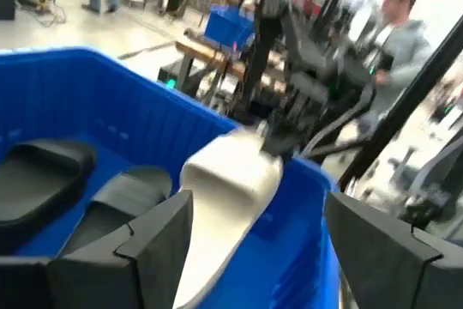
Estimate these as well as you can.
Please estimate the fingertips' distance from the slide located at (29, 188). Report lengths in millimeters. 387 millimeters
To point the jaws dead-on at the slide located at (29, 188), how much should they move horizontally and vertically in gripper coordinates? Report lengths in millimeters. left by 290 millimeters, down by 108 millimeters
